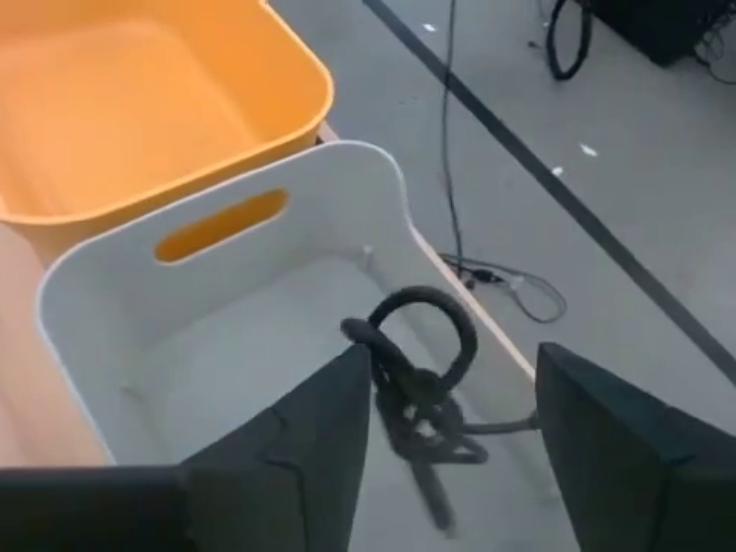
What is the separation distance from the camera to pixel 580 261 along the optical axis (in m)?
1.38

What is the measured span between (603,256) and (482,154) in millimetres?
479

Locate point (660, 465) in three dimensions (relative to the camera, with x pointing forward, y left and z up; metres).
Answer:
(0.059, -0.037, -0.024)

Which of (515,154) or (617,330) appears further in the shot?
(515,154)

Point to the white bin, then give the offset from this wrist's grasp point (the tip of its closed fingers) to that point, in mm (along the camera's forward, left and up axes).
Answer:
[109,284], offset (80, 113, 16)

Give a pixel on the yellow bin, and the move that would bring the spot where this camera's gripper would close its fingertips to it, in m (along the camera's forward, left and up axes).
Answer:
(109, 92), offset (0.195, 0.170, 0.126)

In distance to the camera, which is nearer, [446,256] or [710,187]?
[446,256]

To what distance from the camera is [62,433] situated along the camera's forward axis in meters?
0.21

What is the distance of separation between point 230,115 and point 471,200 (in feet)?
3.89

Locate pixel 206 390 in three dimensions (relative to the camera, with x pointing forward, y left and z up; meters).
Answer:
(0.227, 0.071, -0.051)

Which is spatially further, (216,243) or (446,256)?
(446,256)

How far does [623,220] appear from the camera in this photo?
4.856ft

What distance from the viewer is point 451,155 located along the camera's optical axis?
1.49 metres

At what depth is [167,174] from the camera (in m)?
0.28

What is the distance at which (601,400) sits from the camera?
0.07 meters

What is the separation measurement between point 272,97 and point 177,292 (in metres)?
0.12

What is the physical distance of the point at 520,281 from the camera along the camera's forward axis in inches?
51.72

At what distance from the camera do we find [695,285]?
1400 mm

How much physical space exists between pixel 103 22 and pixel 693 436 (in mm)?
376
